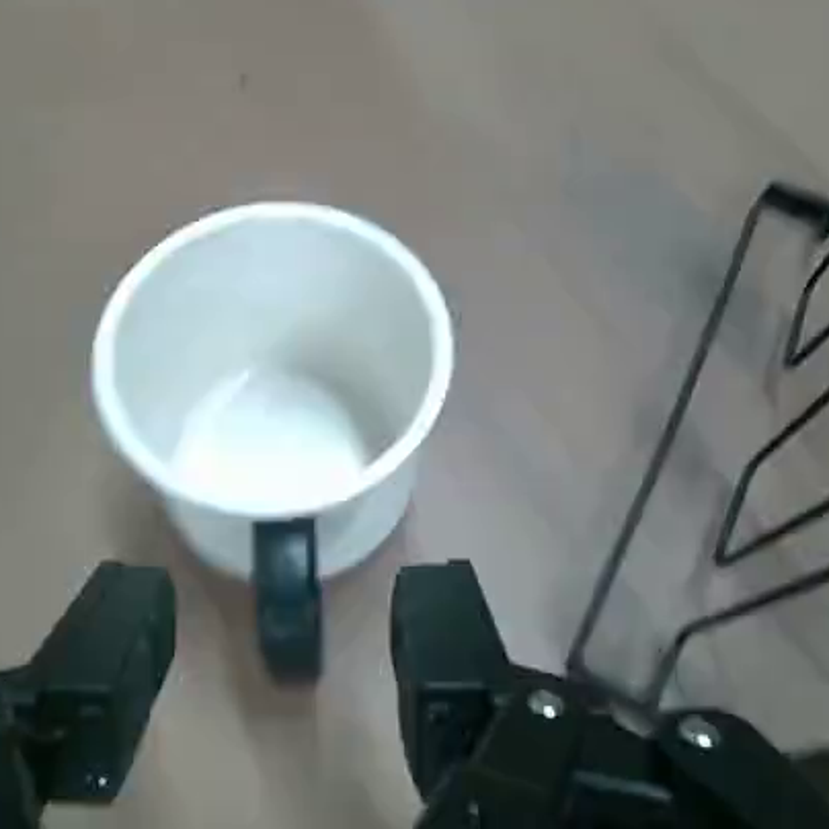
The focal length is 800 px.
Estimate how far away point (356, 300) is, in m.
0.250
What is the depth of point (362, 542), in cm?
23.3
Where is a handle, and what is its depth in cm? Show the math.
Pixel: (286, 581)
Edges: (257, 603), (320, 598)
Apparent size = sqrt((320 - 257)^2 + (603 - 598)^2) = 63 px
True size: about 1.5 cm
Distance from the camera = focal length * true size / apparent size = 800 * 1.5 / 63 = 19.0 cm
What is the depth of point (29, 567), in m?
0.266
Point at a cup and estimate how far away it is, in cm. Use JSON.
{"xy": [273, 347], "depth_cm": 28.5}
